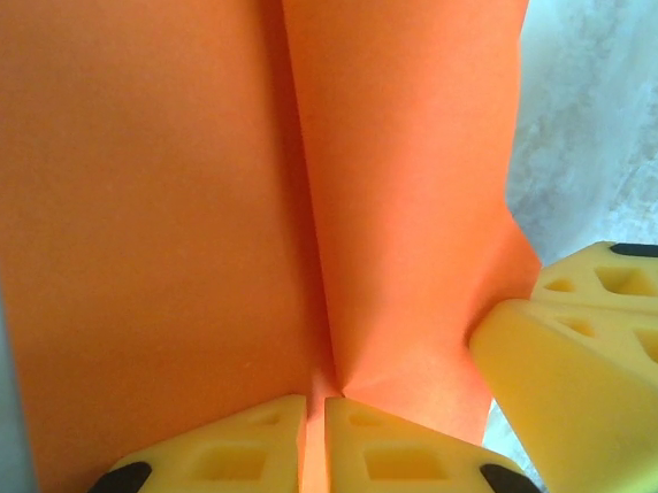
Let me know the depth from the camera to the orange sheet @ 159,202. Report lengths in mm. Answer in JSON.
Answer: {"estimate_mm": 57}
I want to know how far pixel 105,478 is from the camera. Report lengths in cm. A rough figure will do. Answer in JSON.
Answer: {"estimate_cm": 6}
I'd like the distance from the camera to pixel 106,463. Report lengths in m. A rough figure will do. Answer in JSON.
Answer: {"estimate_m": 0.06}
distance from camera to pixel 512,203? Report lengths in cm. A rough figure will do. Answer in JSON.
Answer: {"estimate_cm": 13}
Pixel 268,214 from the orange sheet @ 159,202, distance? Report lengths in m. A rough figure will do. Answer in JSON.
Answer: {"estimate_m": 0.02}
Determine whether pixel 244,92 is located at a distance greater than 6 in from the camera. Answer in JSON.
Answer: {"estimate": false}
